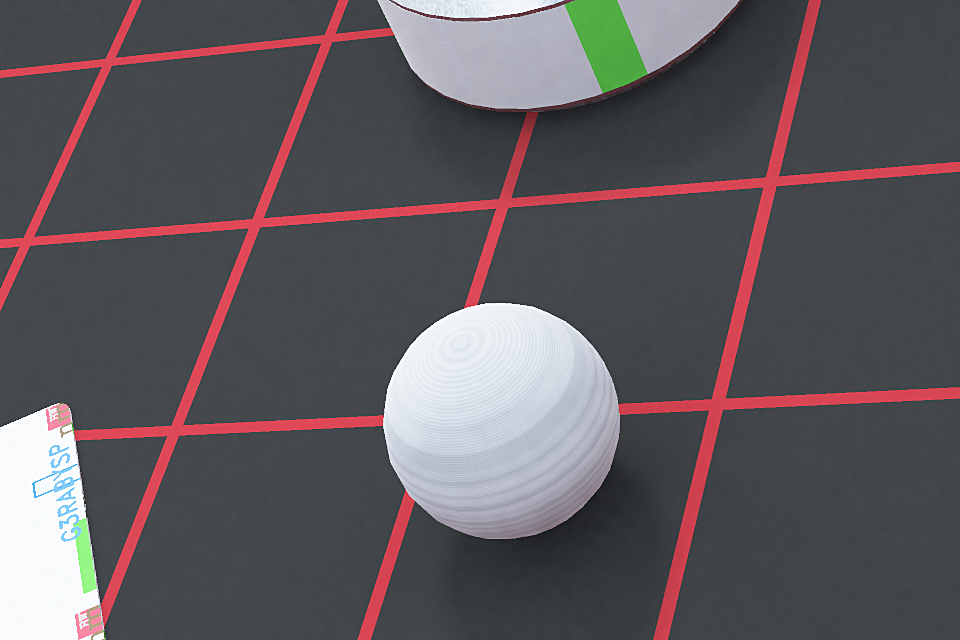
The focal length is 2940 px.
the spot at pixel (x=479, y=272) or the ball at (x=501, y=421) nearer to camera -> The ball at (x=501, y=421)
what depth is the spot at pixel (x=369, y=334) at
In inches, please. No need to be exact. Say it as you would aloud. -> Twenty-three inches
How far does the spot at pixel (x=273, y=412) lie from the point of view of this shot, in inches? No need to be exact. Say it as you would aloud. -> Twenty-three inches
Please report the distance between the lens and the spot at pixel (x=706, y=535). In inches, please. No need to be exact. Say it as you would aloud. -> Twenty-one inches
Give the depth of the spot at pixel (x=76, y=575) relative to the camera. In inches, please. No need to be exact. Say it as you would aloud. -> Twenty-three inches
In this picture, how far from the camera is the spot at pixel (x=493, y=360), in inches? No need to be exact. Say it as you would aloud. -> Twenty inches
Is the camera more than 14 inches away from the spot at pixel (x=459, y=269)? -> Yes
